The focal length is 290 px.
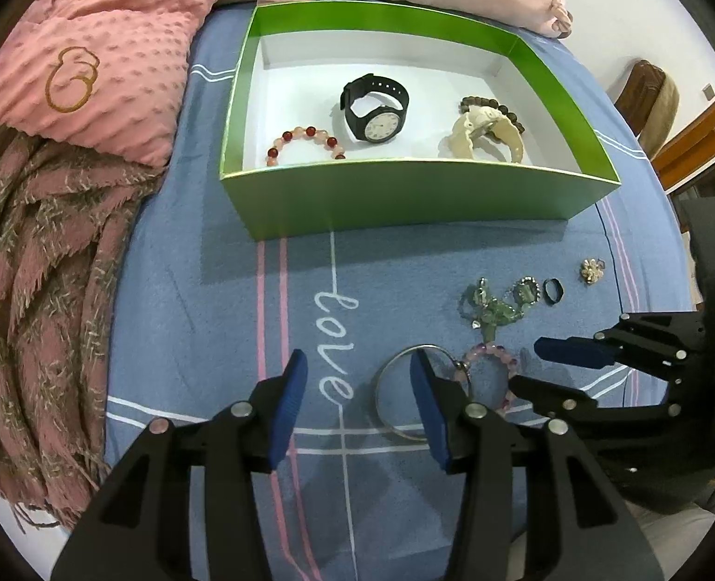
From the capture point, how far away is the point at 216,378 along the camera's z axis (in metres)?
0.153

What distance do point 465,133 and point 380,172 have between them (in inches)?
4.29

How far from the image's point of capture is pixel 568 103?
16.6 centimetres

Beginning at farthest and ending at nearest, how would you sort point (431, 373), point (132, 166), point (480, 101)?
point (480, 101) → point (132, 166) → point (431, 373)

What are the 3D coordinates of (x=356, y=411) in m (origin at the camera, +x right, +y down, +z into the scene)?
(0.000, 0.072, 0.160)

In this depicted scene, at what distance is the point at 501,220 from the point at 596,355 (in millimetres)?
125

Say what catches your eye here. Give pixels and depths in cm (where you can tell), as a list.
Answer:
- blue sheet (209, 314): 16.1 cm
- green box (418, 198): 15.2 cm
- red bead bracelet (305, 143)

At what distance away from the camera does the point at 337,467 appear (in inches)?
5.92

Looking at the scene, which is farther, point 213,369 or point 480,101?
point 480,101

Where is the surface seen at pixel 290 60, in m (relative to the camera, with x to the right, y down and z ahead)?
(-0.066, -0.228, 0.210)

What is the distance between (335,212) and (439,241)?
0.077m

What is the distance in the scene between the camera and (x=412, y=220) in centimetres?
18.4

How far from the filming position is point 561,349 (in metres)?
0.149

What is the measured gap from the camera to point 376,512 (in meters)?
0.145

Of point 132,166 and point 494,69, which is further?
point 494,69

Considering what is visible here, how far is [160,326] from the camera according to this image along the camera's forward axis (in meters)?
0.155

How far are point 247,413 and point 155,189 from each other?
191mm

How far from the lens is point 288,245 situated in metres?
0.176
